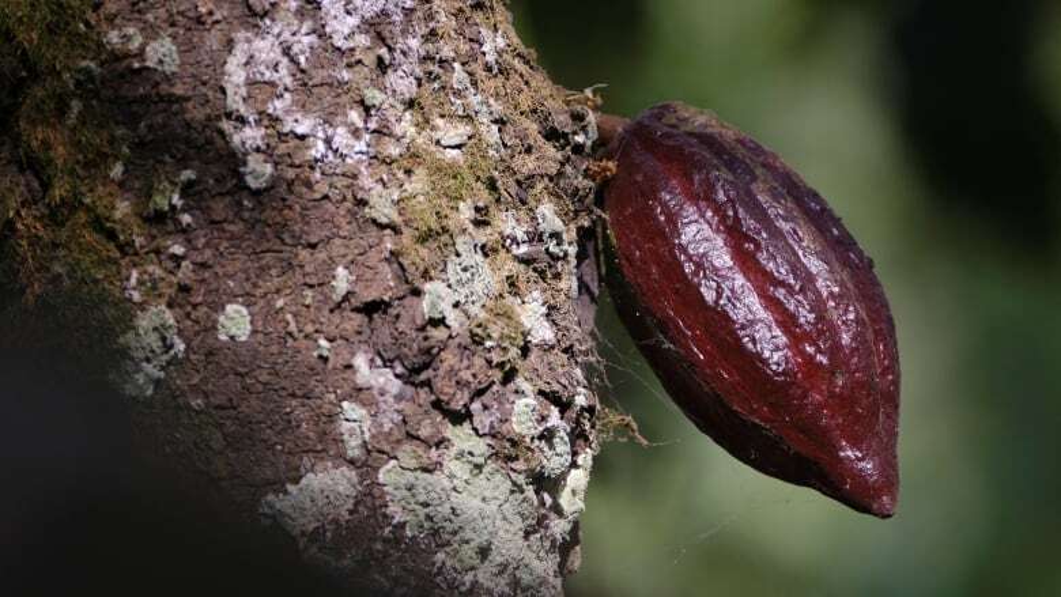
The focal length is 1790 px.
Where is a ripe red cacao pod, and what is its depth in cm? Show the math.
Position in the image: (755, 308)
Edge pixels: (637, 120), (886, 516)
Size in the image = sqrt((886 - 637)**2 + (516 - 120)**2) = 468 px
Real size ~ 17.5 cm
Distance from the camera = focal length * real size / size in the image = 1790 * 17.5 / 468 = 66.9 cm
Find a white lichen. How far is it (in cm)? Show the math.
Position in the image: (314, 503)
Edge pixels: (267, 518), (359, 484)
Size in the image = sqrt((359 - 267)**2 + (518 - 484)**2) = 98 px
Real size ~ 3.1 cm
Distance from the camera = focal length * real size / size in the image = 1790 * 3.1 / 98 = 56.6 cm
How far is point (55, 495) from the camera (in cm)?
53.4
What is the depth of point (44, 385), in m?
0.555
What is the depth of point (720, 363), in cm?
66.0
